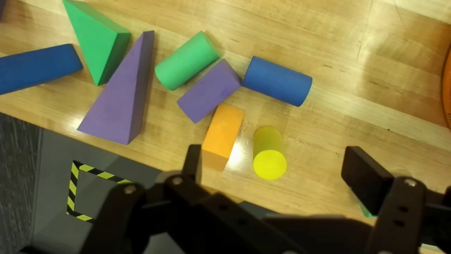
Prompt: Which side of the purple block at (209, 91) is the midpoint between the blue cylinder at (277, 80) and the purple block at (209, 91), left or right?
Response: Right.

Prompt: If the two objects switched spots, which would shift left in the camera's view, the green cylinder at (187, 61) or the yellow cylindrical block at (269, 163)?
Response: The yellow cylindrical block.

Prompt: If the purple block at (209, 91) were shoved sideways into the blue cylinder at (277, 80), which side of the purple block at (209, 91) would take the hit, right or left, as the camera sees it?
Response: Right.

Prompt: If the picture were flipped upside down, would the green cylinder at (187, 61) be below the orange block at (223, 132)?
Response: Yes.

